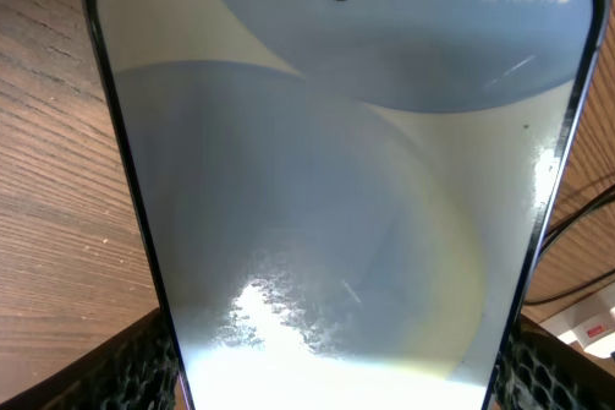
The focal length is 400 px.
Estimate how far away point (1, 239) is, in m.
0.19
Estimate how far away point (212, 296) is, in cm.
8.0
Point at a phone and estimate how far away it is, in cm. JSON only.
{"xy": [346, 104], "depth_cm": 6.3}
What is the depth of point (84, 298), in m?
0.24
